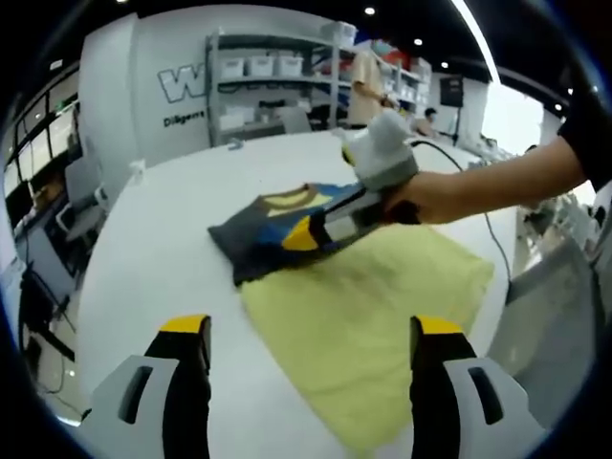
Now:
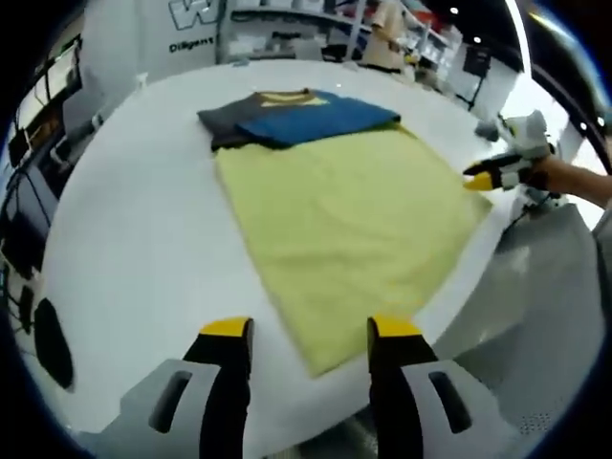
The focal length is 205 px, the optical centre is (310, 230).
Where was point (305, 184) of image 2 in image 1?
[332, 314]
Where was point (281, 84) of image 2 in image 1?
[281, 176]
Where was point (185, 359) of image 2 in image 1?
on the gripper
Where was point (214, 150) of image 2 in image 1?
[237, 284]
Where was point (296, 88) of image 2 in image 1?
[297, 184]
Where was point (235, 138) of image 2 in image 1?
[256, 269]
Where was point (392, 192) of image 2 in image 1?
[408, 300]
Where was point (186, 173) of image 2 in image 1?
[216, 309]
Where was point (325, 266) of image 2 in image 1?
[362, 387]
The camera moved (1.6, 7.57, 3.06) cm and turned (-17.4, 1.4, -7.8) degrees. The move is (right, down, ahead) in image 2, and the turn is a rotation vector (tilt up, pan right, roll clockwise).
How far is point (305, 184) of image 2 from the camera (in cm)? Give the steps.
Match in image 1: (332, 314)
Lens distortion: too large to triangulate
Estimated depth ≈ 20.6 cm
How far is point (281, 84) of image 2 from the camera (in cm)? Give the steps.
Match in image 1: (281, 176)
Lens distortion: too large to triangulate
Estimated depth ≈ 44.1 cm
